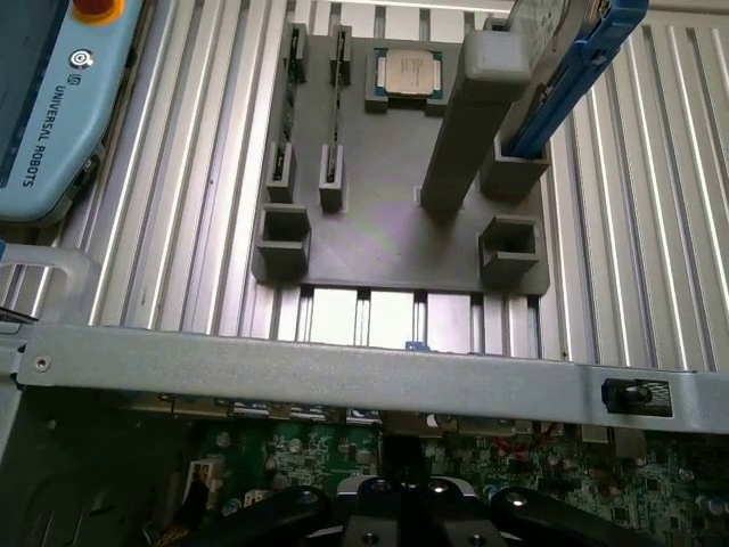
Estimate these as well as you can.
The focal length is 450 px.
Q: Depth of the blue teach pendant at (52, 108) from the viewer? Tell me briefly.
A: In camera coordinates, the blue teach pendant at (52, 108) has a depth of 0.311 m.
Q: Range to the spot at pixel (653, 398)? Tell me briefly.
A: The spot at pixel (653, 398) has a depth from the camera of 0.125 m.
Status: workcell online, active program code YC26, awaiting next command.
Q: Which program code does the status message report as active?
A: The active program code is YC26.
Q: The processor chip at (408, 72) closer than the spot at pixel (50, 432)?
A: No.
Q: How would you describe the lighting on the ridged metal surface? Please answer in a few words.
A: Bright, with strong reflections.
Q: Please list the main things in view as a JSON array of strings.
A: ["teach pendant", "ridged metal work surface", "grey fixture with holders", "processor chip", "upright circuit boards", "blue upright part", "metal bar", "green circuit board", "black gripper"]
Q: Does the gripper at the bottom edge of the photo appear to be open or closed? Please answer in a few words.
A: It appears to be closed.
